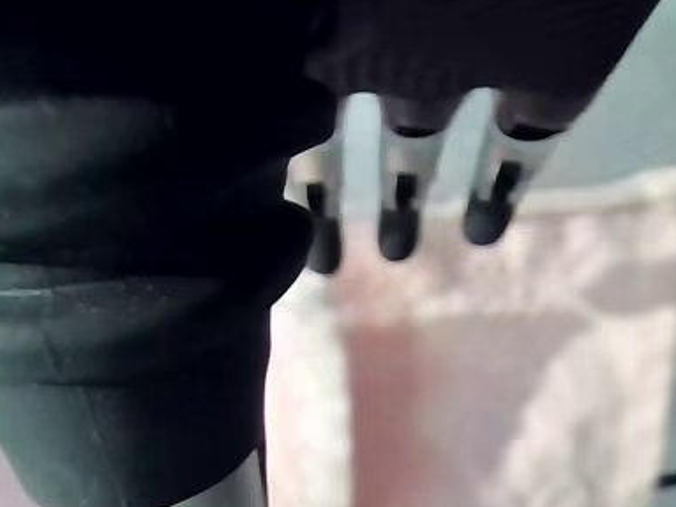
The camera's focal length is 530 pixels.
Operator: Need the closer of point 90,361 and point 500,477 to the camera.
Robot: Point 90,361
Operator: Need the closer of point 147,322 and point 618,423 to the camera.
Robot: Point 147,322
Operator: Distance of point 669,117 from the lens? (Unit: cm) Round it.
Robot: Approx. 30 cm
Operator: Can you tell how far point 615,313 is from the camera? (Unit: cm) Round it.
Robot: Approx. 31 cm
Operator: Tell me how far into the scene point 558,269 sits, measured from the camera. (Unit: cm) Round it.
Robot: Approx. 29 cm
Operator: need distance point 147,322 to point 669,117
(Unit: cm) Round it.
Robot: Approx. 32 cm
